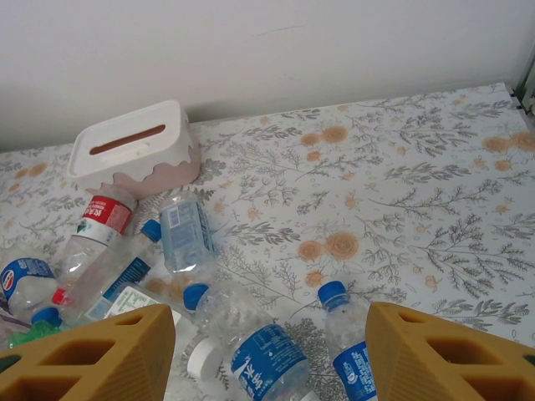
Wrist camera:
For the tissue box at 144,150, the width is 19.6 centimeters.
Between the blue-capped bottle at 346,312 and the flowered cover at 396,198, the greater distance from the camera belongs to the flowered cover.
